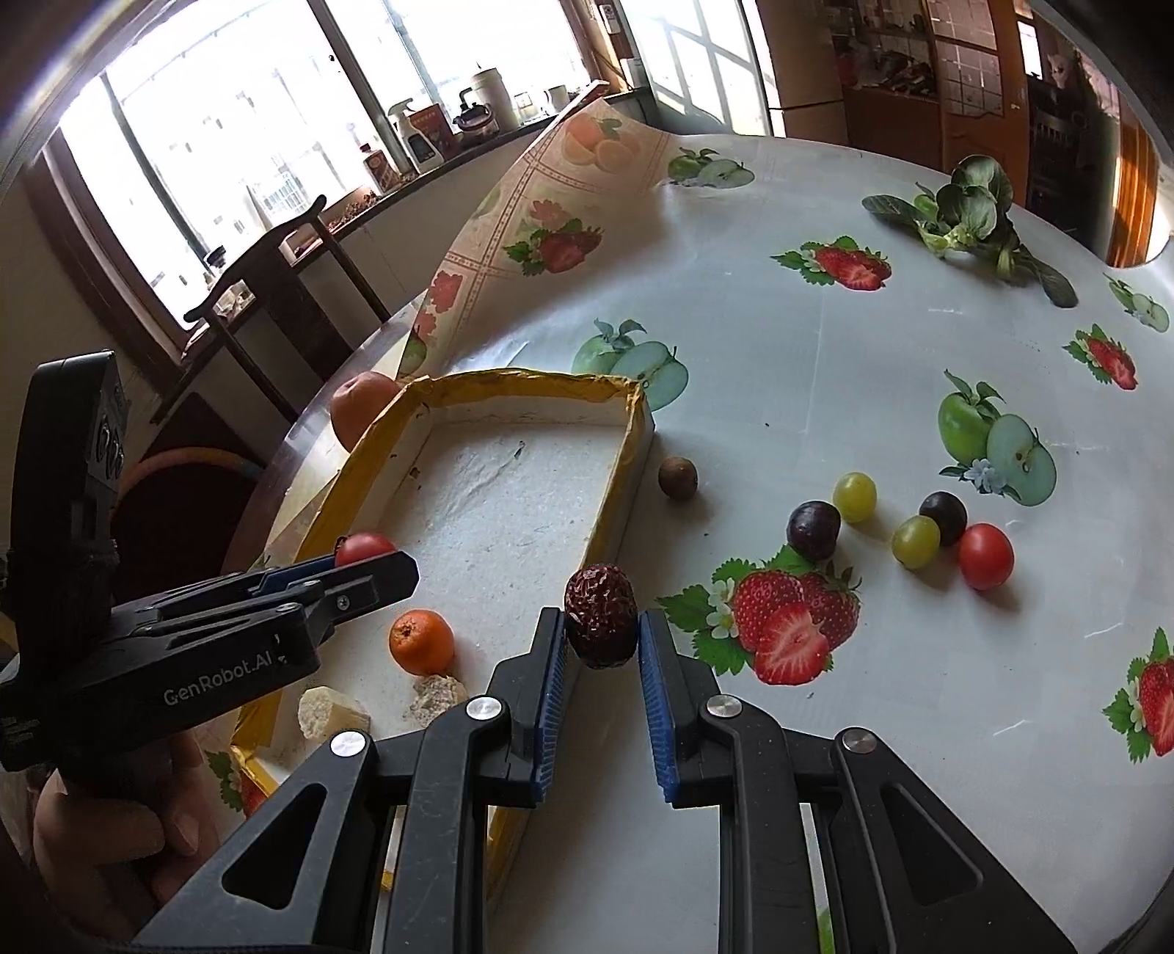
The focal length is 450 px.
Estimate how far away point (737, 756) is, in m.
0.062
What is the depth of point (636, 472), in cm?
24.1
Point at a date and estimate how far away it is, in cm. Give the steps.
Pixel: (599, 613)
Edge pixels: (597, 564), (606, 667)
Size in pixels = sqrt((606 - 597)**2 + (667 - 564)**2) = 103 px
Real size ~ 2.9 cm
Depth = focal length * real size / size in pixels = 450 * 2.9 / 103 = 12.7 cm
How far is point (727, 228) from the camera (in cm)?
31.8
